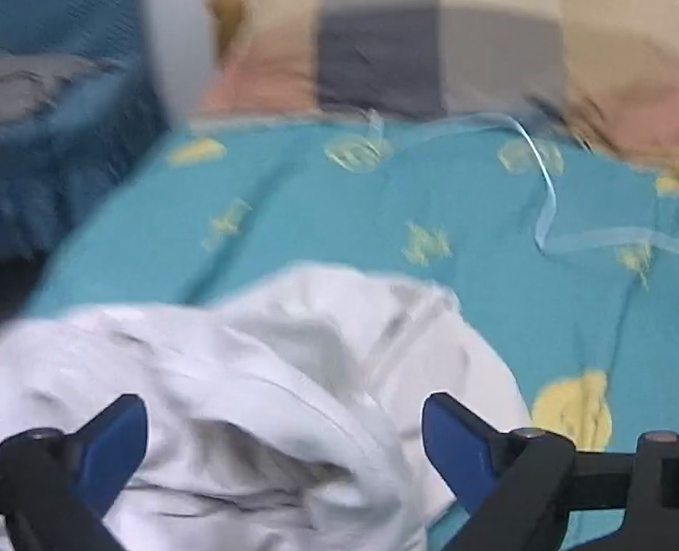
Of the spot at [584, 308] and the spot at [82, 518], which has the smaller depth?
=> the spot at [82, 518]
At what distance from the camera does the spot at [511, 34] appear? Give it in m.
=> 0.757 metres
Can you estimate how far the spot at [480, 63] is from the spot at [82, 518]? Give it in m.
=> 0.787 metres
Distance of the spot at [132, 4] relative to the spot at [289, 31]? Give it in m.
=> 0.455 metres
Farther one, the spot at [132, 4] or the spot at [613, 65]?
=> the spot at [132, 4]
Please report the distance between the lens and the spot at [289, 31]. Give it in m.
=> 0.803 metres
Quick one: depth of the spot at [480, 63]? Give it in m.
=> 0.753 metres
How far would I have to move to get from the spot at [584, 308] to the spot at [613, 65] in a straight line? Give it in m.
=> 0.465 metres
